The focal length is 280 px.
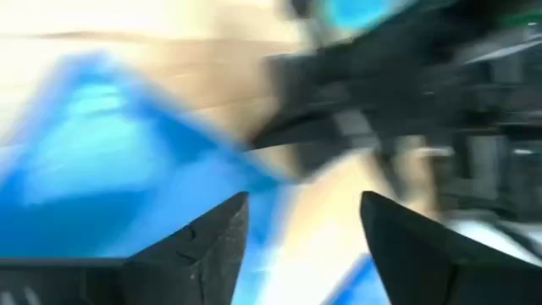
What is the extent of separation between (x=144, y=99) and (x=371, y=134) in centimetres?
14.4

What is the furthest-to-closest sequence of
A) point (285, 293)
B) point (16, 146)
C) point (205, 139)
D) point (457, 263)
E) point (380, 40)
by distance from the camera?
point (285, 293) > point (205, 139) > point (380, 40) > point (16, 146) > point (457, 263)

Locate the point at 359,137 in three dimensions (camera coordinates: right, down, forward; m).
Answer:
(0.054, -0.011, 0.173)

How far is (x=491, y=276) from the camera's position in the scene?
0.155 ft

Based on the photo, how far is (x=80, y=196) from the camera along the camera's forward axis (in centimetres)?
14.3

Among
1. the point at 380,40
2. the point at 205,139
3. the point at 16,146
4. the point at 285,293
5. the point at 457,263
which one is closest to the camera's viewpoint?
the point at 457,263

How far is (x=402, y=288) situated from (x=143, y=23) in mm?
197

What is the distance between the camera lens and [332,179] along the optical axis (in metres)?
0.330

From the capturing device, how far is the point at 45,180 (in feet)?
0.436

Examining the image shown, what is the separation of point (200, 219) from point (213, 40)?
17.5 cm

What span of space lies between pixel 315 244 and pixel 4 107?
10.49 inches

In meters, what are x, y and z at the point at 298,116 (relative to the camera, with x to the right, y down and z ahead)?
(0.018, -0.028, 0.198)

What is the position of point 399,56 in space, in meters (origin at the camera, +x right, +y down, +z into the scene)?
(0.073, -0.057, 0.157)

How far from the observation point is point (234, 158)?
22.2cm

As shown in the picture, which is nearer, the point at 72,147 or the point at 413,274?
the point at 413,274

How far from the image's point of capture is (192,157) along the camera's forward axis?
0.194 meters

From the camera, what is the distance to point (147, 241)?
0.167 m

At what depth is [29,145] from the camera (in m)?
0.129

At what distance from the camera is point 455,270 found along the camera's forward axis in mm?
56

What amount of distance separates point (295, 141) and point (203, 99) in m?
0.076

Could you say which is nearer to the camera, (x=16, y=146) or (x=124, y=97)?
(x=16, y=146)

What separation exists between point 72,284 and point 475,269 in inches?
2.67

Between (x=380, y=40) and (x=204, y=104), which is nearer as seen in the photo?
(x=380, y=40)
